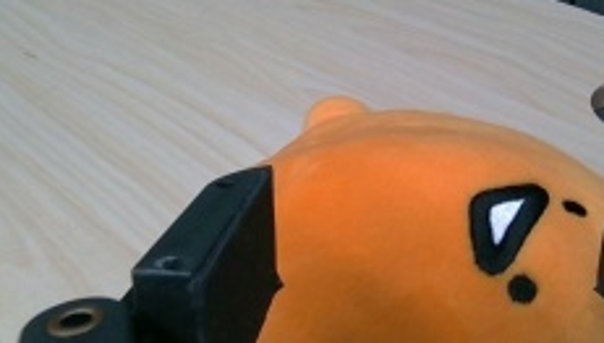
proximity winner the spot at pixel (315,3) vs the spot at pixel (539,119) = the spot at pixel (539,119)
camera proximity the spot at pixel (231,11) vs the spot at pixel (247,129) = the spot at pixel (247,129)
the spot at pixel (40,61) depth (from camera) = 378 mm
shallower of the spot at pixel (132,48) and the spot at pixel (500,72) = the spot at pixel (500,72)
